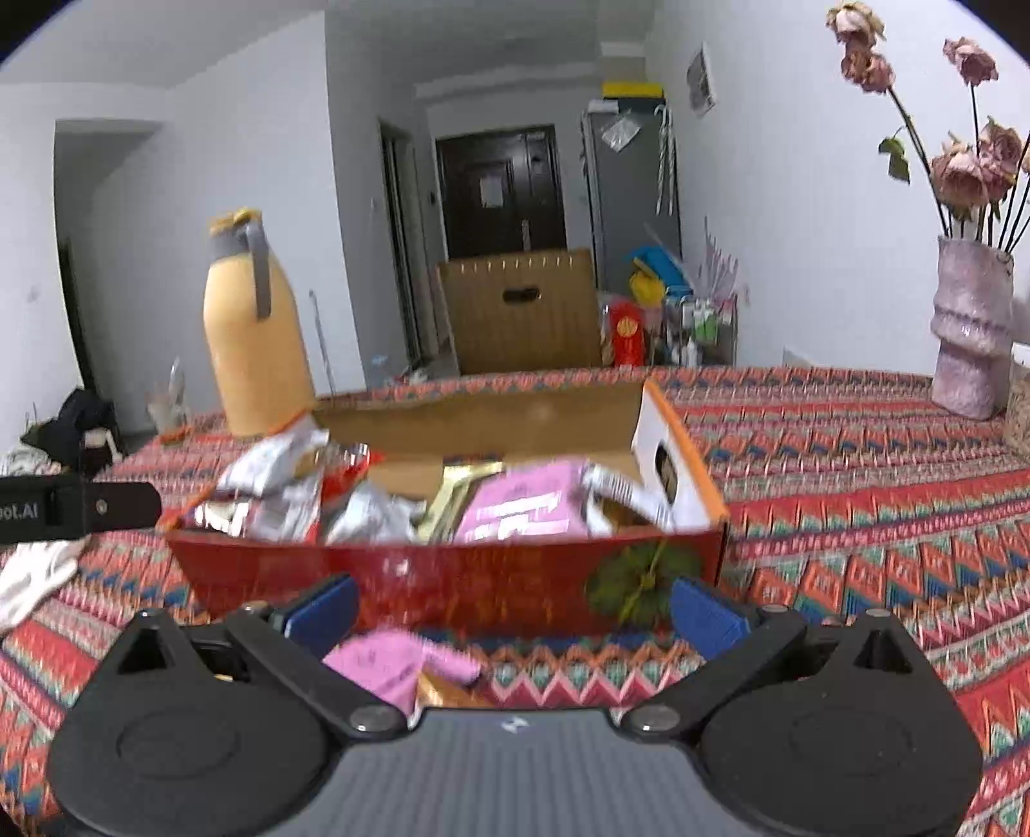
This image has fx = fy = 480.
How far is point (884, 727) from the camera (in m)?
0.042
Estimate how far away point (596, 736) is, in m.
0.053
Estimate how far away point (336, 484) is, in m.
0.322
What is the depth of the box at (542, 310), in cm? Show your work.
Real span: about 37.5 cm
Opposite edges: (449, 317), (598, 307)
Span in pixels = sqrt((598 - 449)^2 + (317 - 307)^2) = 149 px
Depth = focal length * real span / span in pixels = 480 * 37.5 / 149 = 120.8 cm
